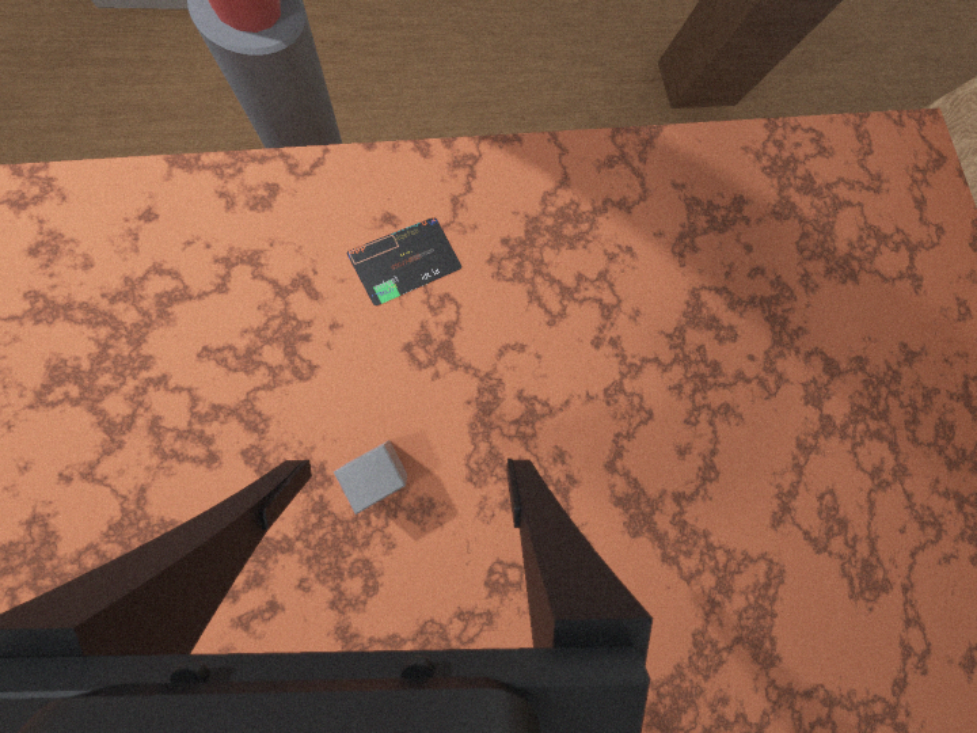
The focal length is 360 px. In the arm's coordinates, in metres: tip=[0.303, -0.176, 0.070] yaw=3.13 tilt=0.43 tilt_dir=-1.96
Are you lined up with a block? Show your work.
Block: pixel (372, 477)
Where the gripper would land: (414, 439)
Offset right in the picture ≈ -0.027 m
Offset up in the picture ≈ -0.022 m
Picture right, in the arm's axes = (cos(yaw), sin(yaw)) = (cos(3.13), sin(3.13)) = (-1.000, 0.012)
Picture up, in the arm's axes = (-sin(yaw), cos(yaw)) = (-0.012, -1.000)
Move = offset right × picture right + offset up × picture up = -0.027 × (-1.000, 0.012) + (-0.022) × (-0.012, -1.000) = (0.027, 0.022) m
Goal = tip + move = (0.303, -0.176) + (0.027, 0.022) = (0.330, -0.154) m
Distance to move = √(0.027² + 0.022²) = 0.035 m
Lined up (within 0.02 m)? 0.035 ≥ 0.02, so no
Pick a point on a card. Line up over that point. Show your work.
Card: pixel (403, 261)
Where the gripper would land: (414, 439)
Offset right in the picture ≈ -0.013 m
Offset up in the picture ≈ 0.154 m
Picture right, in the arm's axes = (cos(yaw), sin(yaw)) = (cos(3.13), sin(3.13)) = (-1.000, 0.012)
Picture up, in the arm's axes = (-sin(yaw), cos(yaw)) = (-0.012, -1.000)
Move = offset right × picture right + offset up × picture up = -0.013 × (-1.000, 0.012) + 0.154 × (-0.012, -1.000) = (0.011, -0.154) m
Goal = tip + move = (0.303, -0.176) + (0.011, -0.154) = (0.314, -0.330) m
Distance to move = √(0.011² + (-0.154)²) = 0.154 m
Lined up to begin with (within 0.02 m)? 0.154 ≥ 0.02, so no
